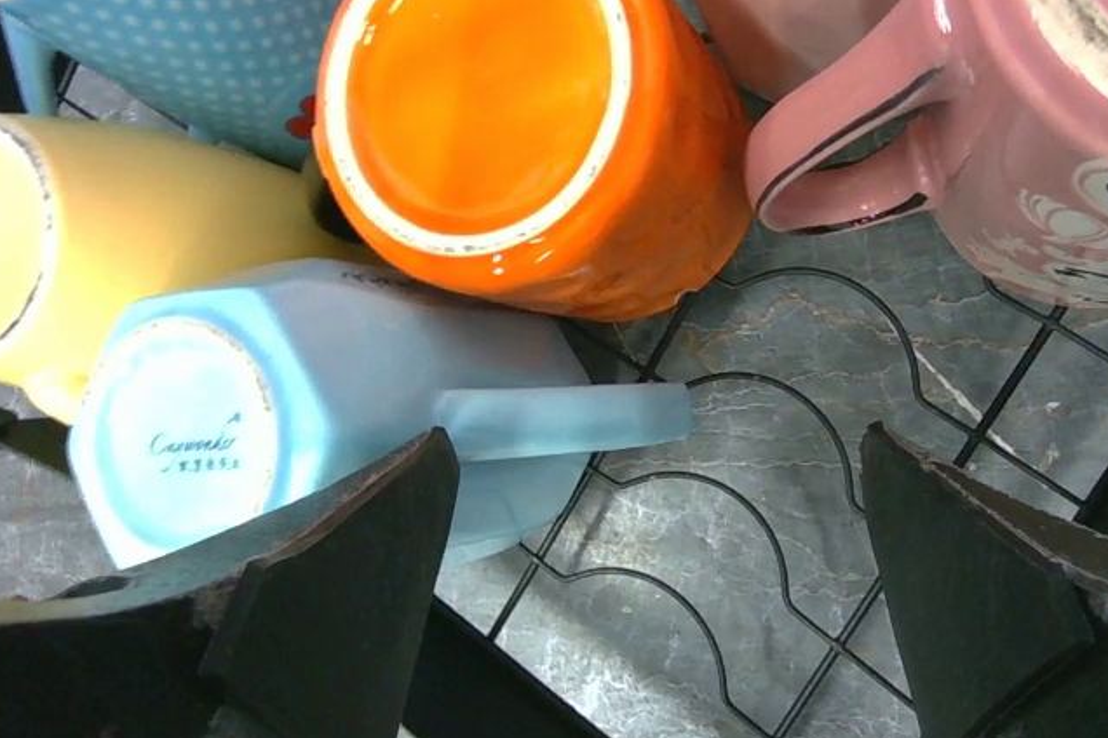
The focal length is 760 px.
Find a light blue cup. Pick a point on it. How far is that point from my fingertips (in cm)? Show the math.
Where the fingertips would meet: pixel (655, 446), depth ≈ 15.0 cm
Light blue cup: pixel (274, 375), depth ≈ 13.4 cm
Ahead = object depth − fingertip depth = 13.4 − 15.0 = -1.6 cm
Right of the fingertips ≈ -6.8 cm
Down from the fingertips ≈ -1.4 cm
Straight-line distance = √(ahead² + right² + down²) = √((-1.6)² + (-6.8)² + (-1.4)²) = 7.1 cm
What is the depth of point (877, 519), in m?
0.14
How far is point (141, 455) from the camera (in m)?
0.14
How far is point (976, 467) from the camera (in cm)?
22.5
